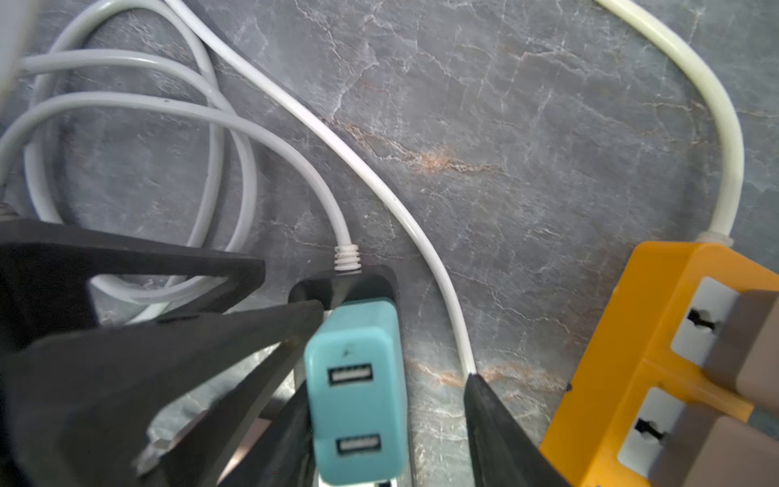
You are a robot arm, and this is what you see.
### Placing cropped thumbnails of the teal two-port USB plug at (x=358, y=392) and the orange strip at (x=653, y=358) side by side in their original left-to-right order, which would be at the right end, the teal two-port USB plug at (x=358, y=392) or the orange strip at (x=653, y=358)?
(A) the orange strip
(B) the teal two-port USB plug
(A)

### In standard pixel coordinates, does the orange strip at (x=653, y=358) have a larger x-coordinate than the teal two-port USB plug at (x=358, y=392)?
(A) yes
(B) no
(A)

